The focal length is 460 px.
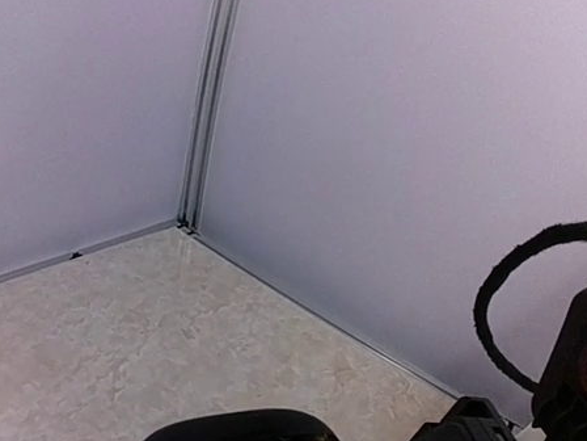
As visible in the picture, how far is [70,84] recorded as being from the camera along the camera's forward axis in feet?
1.922

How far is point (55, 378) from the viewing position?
1.481ft

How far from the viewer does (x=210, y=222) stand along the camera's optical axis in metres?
0.893

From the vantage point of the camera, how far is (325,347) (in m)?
0.619

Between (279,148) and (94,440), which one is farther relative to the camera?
(279,148)

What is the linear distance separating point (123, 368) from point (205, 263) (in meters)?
0.272

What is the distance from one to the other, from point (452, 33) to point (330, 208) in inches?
12.62

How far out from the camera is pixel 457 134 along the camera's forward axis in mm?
576

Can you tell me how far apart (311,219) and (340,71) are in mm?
239

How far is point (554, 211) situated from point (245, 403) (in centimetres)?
44.2

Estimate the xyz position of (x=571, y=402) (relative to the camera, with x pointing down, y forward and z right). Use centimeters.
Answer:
(4.7, 10.1, 7.4)

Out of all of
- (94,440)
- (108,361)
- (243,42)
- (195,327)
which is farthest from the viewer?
(243,42)

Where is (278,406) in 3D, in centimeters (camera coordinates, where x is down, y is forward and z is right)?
(21.3, 50.4, -1.7)

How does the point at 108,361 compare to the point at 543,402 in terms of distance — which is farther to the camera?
the point at 108,361

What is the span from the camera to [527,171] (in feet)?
1.743

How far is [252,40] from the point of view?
0.737 metres

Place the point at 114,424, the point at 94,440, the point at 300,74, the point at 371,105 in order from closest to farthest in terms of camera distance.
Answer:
the point at 94,440 → the point at 114,424 → the point at 371,105 → the point at 300,74

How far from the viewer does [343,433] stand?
483 mm

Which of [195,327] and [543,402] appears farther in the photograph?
[195,327]

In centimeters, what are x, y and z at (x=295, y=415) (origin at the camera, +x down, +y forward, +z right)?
(4.6, 10.3, 0.1)

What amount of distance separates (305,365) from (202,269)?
0.245m

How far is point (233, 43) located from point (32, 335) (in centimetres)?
56.2

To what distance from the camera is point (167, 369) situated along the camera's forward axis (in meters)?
0.513
